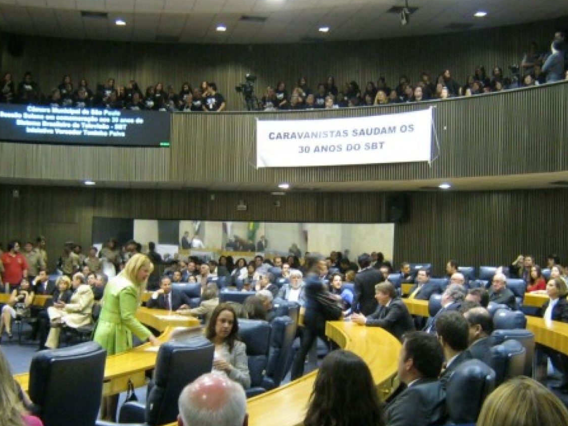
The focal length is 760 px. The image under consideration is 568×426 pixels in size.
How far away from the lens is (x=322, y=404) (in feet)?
10.8

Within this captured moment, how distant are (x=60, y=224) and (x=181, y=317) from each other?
11.0 metres

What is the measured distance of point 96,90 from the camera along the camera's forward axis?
19.8 m

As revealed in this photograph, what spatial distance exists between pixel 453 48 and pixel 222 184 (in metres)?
6.83

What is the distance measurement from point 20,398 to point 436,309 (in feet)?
22.5

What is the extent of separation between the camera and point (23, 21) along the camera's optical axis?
1841 cm

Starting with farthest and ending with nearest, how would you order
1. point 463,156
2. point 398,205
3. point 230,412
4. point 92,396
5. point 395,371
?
point 398,205
point 463,156
point 395,371
point 92,396
point 230,412

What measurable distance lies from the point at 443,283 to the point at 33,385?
30.8 feet

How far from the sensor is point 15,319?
1330 centimetres

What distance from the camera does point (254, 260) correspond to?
52.6 ft

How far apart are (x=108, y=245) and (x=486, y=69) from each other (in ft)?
33.1

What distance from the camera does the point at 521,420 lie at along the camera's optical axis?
5.93ft

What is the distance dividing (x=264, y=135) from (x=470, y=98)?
14.8 feet

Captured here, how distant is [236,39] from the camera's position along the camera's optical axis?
19.9 meters

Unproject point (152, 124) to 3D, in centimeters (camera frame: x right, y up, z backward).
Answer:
(-291, 195, -1667)

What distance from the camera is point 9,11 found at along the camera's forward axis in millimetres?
17457

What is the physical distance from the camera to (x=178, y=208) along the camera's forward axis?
2013 centimetres

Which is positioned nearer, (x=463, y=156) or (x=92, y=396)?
(x=92, y=396)

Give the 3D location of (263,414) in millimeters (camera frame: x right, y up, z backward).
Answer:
(-107, -1037, -3887)

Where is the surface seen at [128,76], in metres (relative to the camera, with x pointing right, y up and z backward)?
(-4.24, 3.71, -20.54)

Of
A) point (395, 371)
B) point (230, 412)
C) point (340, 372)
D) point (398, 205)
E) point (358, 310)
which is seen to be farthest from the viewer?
point (398, 205)

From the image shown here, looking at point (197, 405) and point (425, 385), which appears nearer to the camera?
point (197, 405)

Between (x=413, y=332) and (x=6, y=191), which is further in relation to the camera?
(x=6, y=191)
